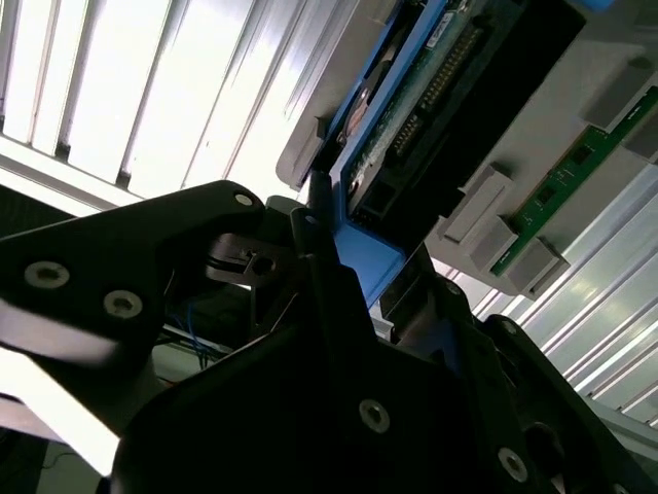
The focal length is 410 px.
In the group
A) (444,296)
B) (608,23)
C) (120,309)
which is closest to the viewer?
(120,309)

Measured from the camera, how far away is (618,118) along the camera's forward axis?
222 millimetres

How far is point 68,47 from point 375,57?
0.573ft

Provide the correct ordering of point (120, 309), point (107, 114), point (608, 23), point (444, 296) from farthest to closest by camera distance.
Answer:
point (107, 114) > point (608, 23) > point (444, 296) > point (120, 309)

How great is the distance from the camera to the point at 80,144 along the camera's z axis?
0.258m

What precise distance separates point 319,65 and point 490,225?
15.2 cm

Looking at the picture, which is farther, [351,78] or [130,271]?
[351,78]

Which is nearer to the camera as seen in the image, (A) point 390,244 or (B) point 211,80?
(A) point 390,244

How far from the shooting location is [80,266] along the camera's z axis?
69mm

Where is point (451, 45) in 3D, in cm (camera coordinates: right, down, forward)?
(3.0, -4.9, 9.8)

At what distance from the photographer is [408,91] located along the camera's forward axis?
114 mm

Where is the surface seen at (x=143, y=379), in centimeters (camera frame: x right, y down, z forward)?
(-3.0, 2.2, 6.6)

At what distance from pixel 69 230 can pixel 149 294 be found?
2.2 cm

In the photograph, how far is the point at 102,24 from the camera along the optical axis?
0.734ft

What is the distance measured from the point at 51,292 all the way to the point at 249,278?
1.92 inches

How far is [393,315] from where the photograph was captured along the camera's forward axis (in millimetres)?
128

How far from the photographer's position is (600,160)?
0.229m

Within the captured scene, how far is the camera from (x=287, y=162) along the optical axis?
0.255 meters

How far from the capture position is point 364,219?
0.114m

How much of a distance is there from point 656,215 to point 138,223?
335mm

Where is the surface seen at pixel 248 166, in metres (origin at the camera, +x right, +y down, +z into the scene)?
(-0.052, -0.051, 0.266)

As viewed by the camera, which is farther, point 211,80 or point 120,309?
point 211,80

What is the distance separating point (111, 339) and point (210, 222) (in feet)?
0.128
